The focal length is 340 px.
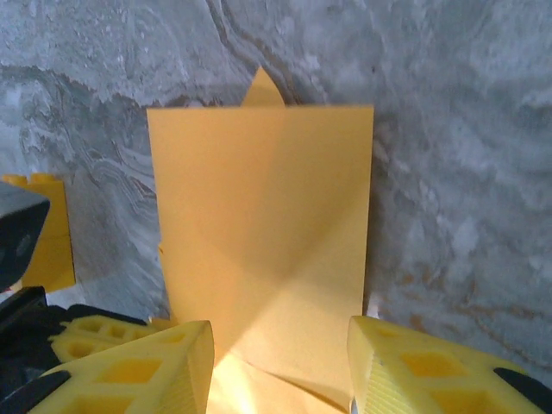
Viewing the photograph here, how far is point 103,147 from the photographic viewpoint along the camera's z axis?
0.189 meters

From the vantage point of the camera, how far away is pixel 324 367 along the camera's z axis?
0.377 feet

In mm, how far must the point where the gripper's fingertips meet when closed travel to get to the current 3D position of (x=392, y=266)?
37

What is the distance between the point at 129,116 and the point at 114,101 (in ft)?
0.055

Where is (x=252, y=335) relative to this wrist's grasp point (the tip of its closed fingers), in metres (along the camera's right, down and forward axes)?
(-0.011, 0.015, 0.038)

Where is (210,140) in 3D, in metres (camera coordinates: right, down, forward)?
(-0.024, -0.025, 0.124)

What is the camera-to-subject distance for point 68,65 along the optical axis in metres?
0.201

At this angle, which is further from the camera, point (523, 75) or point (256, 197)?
point (256, 197)

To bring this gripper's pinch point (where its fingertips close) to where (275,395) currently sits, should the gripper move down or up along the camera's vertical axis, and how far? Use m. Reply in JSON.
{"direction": "down", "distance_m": 0.038}

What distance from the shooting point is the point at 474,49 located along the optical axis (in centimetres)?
7.6

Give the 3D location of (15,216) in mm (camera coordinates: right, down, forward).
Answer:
(-101, 3, 129)

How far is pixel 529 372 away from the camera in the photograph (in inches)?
3.11

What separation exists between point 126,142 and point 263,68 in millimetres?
96

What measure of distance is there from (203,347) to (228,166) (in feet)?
0.203

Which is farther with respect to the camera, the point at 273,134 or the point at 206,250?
the point at 206,250

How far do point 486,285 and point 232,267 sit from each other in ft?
0.277

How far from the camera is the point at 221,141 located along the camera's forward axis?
0.121 m

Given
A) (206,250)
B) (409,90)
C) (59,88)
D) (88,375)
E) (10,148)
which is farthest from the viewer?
(10,148)

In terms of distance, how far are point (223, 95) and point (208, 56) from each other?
17mm

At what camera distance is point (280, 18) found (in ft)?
0.347

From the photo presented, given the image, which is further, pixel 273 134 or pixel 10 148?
pixel 10 148

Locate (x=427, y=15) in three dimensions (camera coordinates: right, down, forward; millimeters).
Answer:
(36, -46, 81)

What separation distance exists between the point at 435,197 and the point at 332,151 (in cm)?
3.1

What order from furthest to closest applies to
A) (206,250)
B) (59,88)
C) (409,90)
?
(59,88), (206,250), (409,90)

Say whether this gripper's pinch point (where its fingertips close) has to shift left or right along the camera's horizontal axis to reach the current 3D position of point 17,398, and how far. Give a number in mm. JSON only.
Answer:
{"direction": "left", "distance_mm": 45}

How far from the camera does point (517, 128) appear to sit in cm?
7.3

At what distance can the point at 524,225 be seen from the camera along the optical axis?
0.247 ft
